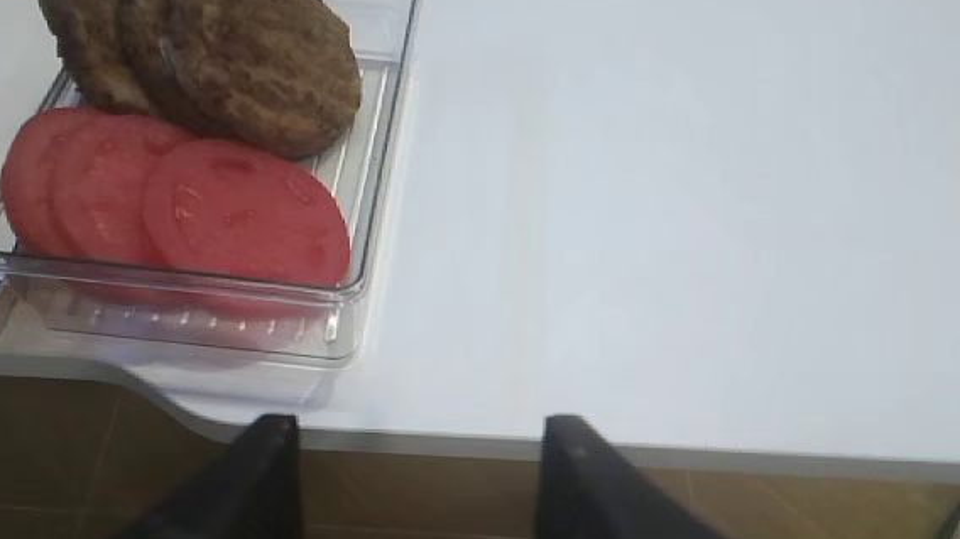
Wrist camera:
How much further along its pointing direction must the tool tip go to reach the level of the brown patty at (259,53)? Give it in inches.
10.1 inches along the approach axis.
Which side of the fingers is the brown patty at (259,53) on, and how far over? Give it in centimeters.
Probably 6.7 centimeters left.
